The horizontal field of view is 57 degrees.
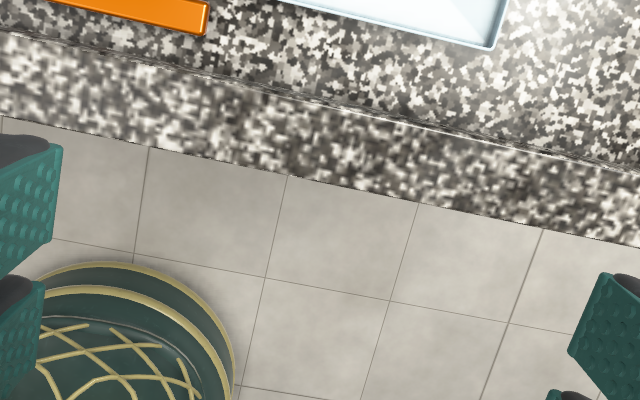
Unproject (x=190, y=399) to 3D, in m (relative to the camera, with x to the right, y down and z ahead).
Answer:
(-0.247, 0.380, 1.118)

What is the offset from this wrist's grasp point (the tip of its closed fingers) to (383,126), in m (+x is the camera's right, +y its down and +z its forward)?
(0.040, -0.070, 0.229)

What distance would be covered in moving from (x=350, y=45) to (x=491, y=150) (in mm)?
109

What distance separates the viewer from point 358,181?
1.202ft

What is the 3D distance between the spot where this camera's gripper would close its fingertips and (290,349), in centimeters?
133.4

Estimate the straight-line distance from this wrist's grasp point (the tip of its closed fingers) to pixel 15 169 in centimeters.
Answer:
6.5

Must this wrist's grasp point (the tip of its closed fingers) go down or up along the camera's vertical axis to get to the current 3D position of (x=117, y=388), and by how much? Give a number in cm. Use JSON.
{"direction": "down", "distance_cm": 35.1}

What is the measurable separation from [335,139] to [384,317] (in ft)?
3.61

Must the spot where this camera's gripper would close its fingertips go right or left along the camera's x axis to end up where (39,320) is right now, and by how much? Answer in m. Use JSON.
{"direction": "left", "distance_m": 0.057}

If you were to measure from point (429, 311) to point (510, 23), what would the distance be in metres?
1.12

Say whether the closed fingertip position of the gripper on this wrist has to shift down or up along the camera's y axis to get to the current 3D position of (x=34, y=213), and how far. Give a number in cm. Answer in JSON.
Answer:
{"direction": "up", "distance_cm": 2.3}

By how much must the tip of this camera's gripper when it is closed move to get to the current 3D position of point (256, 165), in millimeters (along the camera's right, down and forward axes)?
(-38, -47, 233)

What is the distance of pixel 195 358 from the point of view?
1.20 meters

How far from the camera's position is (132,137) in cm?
35.1

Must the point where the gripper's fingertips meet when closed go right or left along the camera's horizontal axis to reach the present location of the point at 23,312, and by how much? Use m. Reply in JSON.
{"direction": "left", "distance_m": 0.056}

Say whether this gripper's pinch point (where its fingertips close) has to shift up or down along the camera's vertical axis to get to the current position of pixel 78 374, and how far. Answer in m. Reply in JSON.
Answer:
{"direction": "down", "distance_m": 0.319}

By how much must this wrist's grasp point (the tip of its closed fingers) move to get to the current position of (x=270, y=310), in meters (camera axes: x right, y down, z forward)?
(-0.115, 0.235, 1.253)

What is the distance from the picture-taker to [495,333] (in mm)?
1430

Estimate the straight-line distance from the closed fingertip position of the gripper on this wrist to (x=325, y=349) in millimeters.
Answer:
1337

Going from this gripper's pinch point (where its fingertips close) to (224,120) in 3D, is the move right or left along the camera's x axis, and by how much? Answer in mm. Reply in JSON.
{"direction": "left", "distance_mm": 56}
